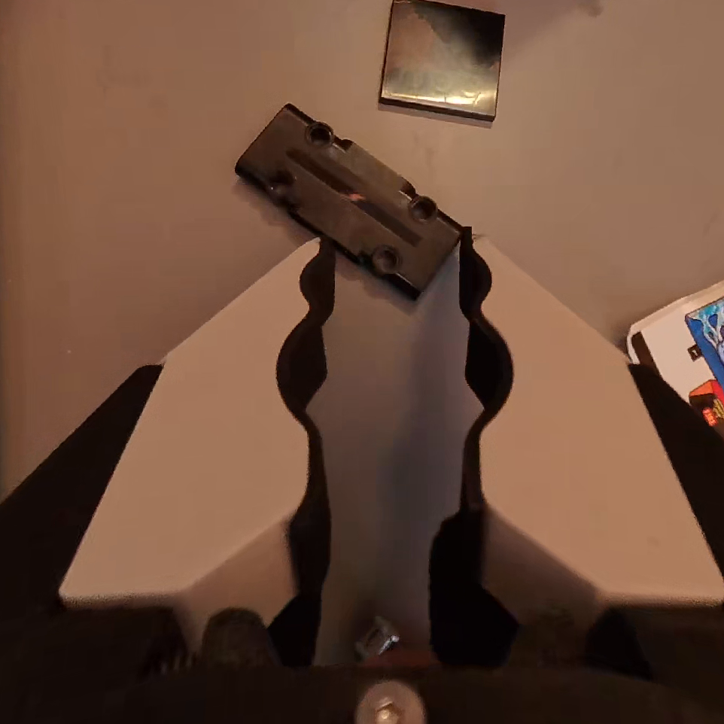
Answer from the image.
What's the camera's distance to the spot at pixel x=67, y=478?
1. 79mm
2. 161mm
1

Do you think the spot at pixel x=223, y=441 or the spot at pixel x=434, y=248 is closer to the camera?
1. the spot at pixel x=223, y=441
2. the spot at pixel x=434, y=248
1

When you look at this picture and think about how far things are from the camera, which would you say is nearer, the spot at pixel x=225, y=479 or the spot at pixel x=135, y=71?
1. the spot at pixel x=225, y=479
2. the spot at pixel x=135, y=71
1

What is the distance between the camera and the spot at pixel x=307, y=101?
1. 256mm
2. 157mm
2

